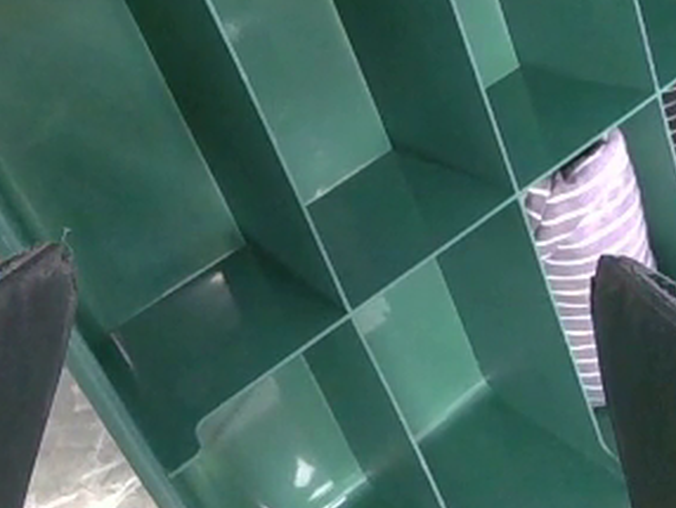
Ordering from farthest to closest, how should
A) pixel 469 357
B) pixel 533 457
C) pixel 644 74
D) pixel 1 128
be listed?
pixel 469 357, pixel 533 457, pixel 644 74, pixel 1 128

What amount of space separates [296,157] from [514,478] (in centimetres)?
13.1

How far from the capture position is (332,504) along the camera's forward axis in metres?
0.34

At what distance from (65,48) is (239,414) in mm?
134

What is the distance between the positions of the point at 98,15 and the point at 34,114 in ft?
0.11

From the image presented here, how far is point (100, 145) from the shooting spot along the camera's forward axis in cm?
26.6

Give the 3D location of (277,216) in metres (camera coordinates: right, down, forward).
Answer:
(-0.016, -0.010, 0.246)

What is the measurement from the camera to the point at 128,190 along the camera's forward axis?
27.4cm

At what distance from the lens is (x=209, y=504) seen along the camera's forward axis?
320 millimetres

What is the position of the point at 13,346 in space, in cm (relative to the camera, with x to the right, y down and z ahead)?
(-4.4, 1.2, 12.8)

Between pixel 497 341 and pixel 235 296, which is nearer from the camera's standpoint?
pixel 235 296

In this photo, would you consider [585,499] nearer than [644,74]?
No

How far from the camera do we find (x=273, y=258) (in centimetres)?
27.4

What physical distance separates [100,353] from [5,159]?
5.9 centimetres

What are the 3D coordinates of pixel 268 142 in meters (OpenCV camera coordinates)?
(-0.017, -0.027, 0.222)

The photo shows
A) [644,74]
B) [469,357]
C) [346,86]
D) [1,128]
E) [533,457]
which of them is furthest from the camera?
[469,357]

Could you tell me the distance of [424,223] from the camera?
0.852 ft

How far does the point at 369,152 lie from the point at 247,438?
105mm

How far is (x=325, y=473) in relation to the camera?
0.34 m

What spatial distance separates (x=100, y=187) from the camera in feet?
0.89

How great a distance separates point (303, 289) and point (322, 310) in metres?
0.01

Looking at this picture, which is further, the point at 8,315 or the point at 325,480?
the point at 325,480

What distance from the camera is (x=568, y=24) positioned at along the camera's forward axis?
29.2cm
